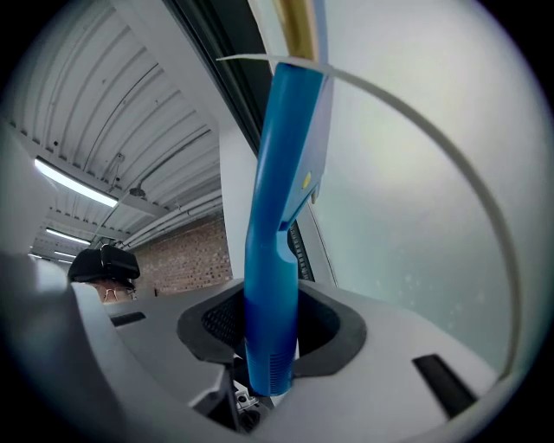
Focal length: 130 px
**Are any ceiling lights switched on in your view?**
Yes

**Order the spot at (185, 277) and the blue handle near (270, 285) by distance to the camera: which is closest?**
the blue handle near (270, 285)

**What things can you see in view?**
A blue handled object, gripper fingers, ceiling lights, a brick wall and a pale panel

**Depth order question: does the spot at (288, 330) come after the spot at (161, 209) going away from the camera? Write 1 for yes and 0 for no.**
0

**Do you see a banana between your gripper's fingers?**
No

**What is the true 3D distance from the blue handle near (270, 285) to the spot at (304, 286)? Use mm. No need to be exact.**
25 mm

